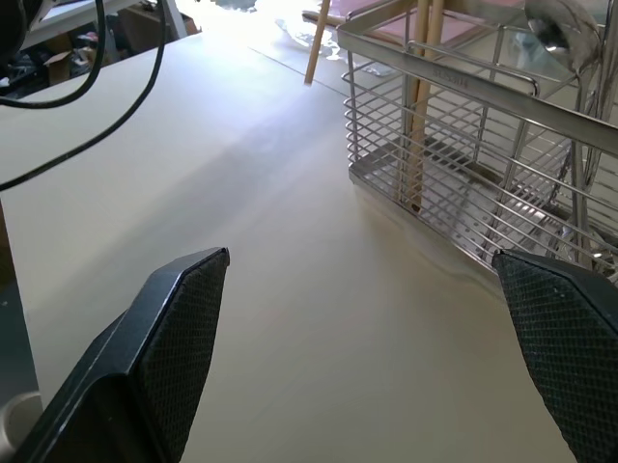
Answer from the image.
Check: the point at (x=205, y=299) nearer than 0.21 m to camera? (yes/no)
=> yes
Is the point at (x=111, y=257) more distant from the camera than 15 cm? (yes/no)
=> yes
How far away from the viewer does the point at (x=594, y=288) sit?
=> It's roughly 6.9 cm from the lens.
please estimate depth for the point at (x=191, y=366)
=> Looks like 7.3 cm.
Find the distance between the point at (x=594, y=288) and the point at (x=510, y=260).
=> Roughly 2.6 cm.
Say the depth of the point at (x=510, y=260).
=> The camera is 9.4 cm from the point at (x=510, y=260).
